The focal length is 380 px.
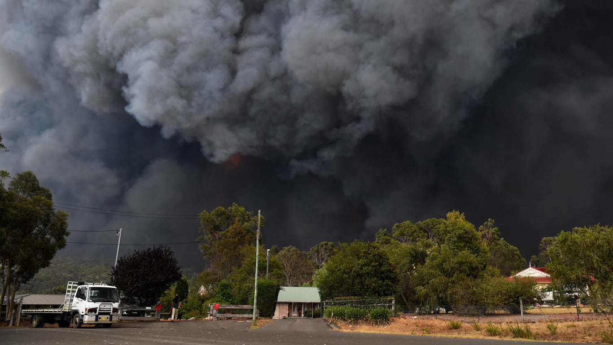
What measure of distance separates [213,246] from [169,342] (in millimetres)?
56198

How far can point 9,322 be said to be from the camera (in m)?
27.9

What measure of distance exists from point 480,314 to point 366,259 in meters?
11.7

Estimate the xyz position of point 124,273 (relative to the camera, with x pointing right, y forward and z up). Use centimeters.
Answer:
(-1713, 3544, -948)

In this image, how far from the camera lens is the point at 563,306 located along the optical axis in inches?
1102

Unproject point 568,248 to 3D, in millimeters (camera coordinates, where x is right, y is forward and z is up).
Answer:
(22078, 31812, -6432)

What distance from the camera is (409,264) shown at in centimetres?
4688

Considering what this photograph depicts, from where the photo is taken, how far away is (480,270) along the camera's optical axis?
3853cm

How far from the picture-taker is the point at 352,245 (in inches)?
1547

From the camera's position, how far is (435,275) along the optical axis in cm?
3975

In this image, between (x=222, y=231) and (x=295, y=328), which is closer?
(x=295, y=328)

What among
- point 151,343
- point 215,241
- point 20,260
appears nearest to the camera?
point 151,343

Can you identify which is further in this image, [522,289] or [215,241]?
[215,241]

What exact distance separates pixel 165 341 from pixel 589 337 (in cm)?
1770

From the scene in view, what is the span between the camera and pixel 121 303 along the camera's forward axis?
115ft

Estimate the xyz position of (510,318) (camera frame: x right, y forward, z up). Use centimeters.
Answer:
(1307, 2412, -935)

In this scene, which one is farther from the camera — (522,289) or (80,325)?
(522,289)

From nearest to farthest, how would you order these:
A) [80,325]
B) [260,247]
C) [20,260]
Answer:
1. [80,325]
2. [20,260]
3. [260,247]

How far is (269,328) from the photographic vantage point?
23.7 meters

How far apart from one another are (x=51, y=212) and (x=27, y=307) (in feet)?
100

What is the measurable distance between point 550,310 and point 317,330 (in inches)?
1053

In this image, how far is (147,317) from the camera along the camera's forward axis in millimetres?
30359

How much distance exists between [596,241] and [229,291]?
34233mm
